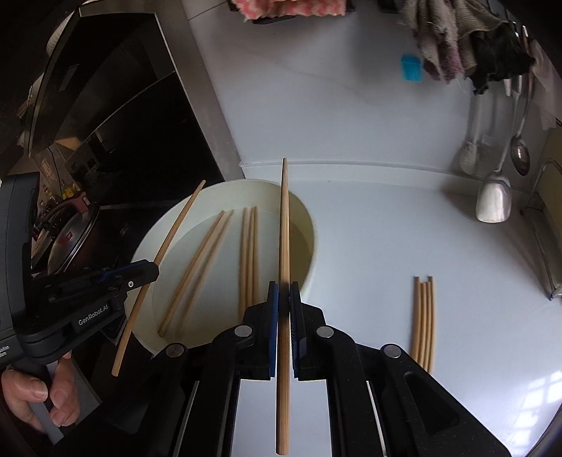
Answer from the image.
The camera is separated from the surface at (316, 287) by 11.1 in.
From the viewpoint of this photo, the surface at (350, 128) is 13.1 in away.
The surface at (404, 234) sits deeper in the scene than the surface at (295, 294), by 7.5 in.
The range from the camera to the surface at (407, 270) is 10.4 in.
